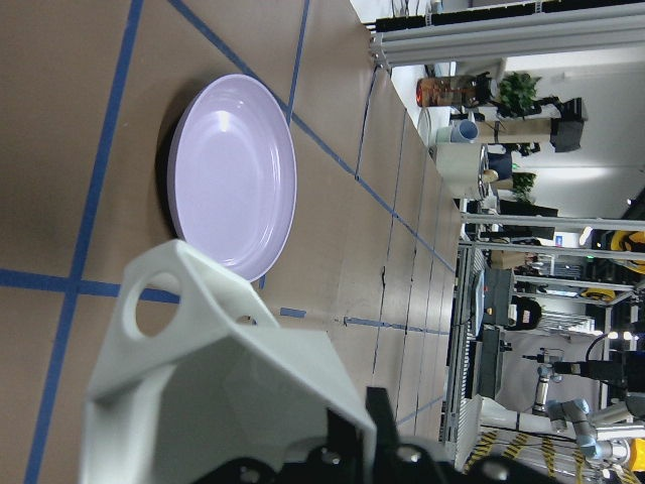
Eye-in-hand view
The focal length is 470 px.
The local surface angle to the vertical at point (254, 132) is 77 deg.
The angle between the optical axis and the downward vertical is 65 deg.
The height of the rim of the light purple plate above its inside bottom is 0.02 metres.
